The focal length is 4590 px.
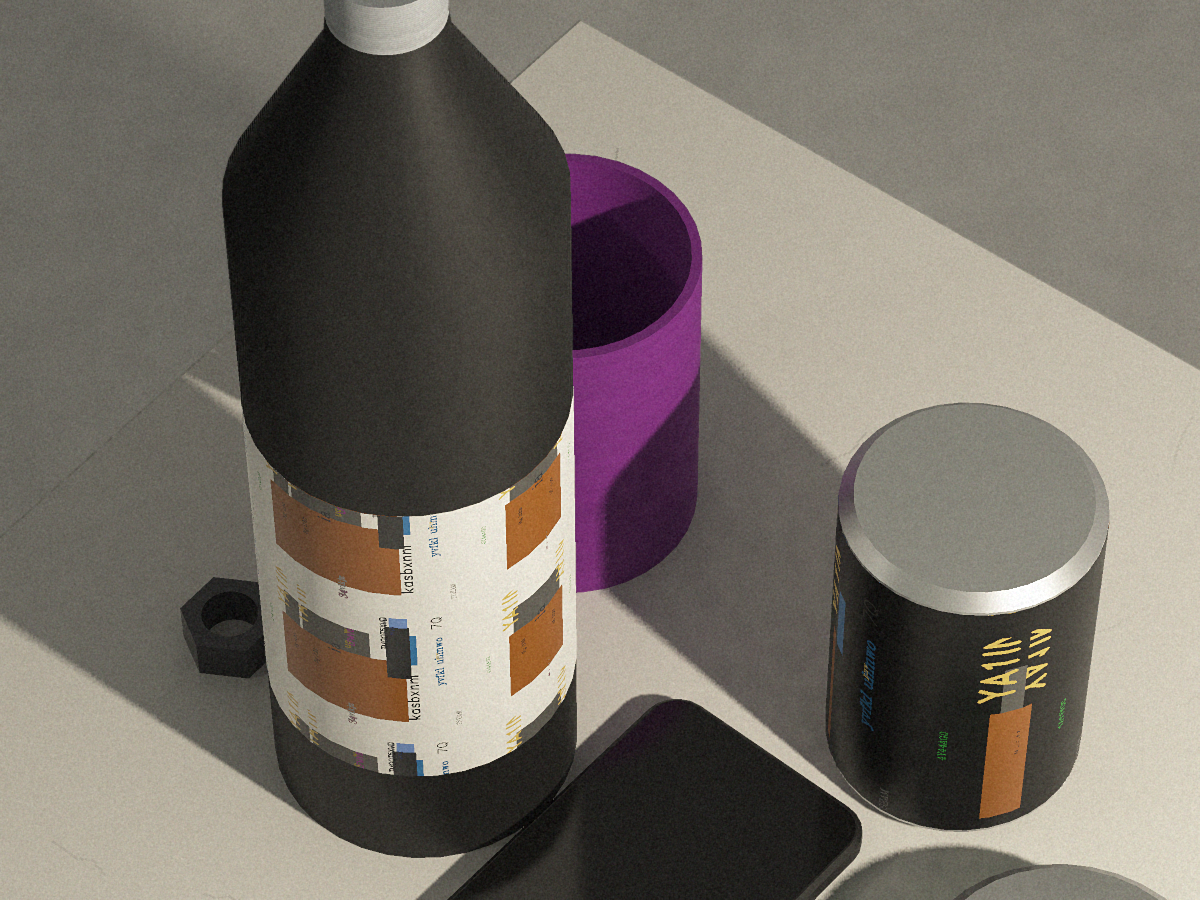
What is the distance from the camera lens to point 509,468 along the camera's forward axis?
3.898 feet

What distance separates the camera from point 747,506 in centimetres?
138.9

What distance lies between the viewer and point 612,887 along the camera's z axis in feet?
4.234

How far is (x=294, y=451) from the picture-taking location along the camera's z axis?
3.881ft

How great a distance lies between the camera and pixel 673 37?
8.641 feet

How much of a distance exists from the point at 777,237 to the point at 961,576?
25.2 centimetres

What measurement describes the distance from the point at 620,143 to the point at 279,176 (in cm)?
36.8

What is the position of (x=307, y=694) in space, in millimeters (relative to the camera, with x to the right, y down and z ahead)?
(-81, 67, 1266)

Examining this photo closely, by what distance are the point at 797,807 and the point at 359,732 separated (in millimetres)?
132

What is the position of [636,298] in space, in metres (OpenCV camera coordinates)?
(0.011, -0.045, 1.370)

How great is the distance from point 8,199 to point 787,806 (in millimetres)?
1326

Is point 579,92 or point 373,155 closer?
point 373,155

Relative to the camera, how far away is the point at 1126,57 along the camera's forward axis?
262.2cm

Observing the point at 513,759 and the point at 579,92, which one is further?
the point at 579,92

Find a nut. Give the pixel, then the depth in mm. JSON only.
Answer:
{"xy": [216, 610], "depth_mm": 1356}

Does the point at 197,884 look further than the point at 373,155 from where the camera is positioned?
Yes

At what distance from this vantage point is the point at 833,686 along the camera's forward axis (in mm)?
1301

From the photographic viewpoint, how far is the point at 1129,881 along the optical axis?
1.261m
